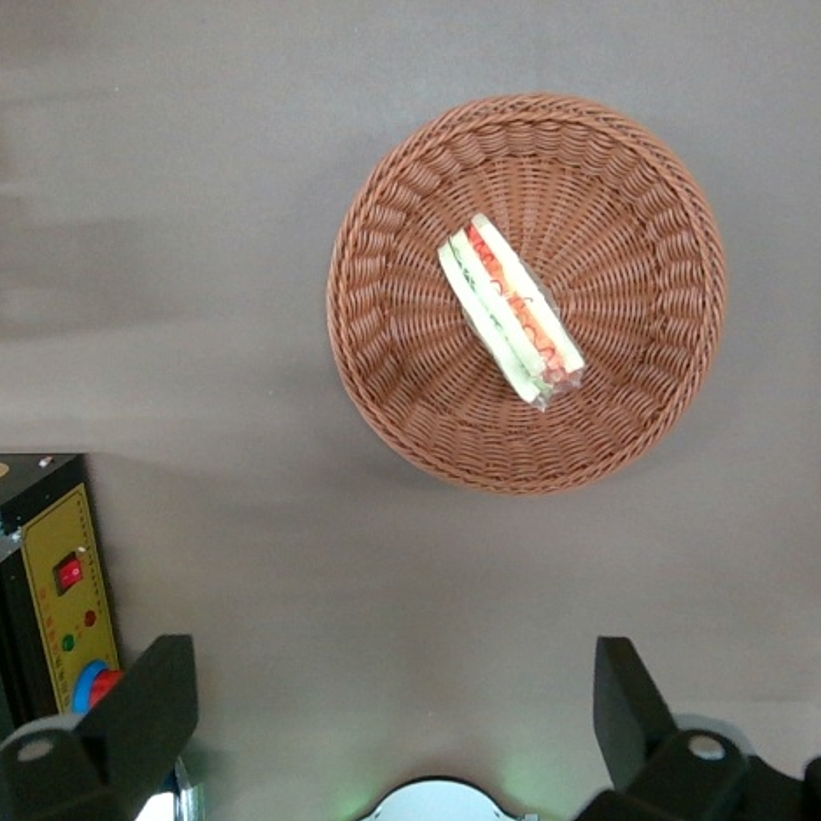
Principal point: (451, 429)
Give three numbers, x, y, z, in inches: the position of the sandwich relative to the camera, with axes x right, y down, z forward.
1.6, -3.0, 18.0
